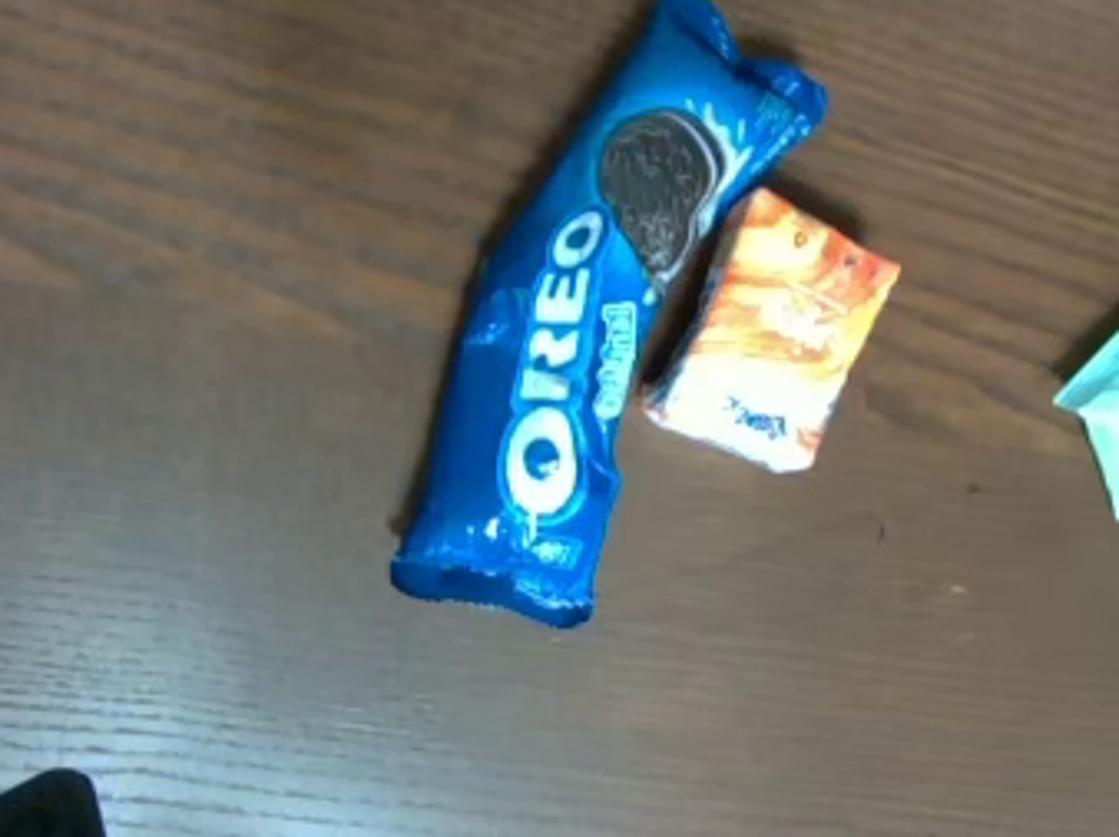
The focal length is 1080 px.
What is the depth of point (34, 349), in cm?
29.1
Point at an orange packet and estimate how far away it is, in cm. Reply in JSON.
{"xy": [796, 286], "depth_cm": 31.5}
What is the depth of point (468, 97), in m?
0.318
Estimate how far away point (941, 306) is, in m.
0.368
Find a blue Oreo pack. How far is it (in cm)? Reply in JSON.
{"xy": [703, 117], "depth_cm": 30.5}
